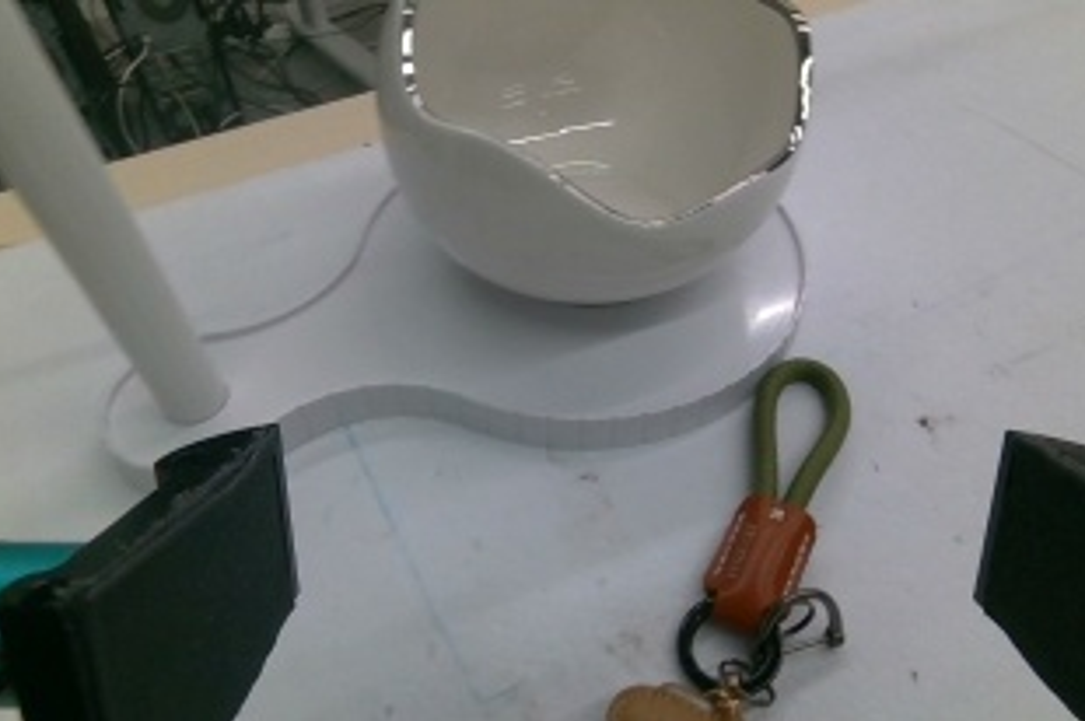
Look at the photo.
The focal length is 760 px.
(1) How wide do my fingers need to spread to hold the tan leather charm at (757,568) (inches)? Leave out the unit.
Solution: 0.8
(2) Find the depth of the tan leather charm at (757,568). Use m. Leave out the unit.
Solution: 0.207
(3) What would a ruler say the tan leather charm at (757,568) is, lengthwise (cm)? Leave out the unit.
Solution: 4.0
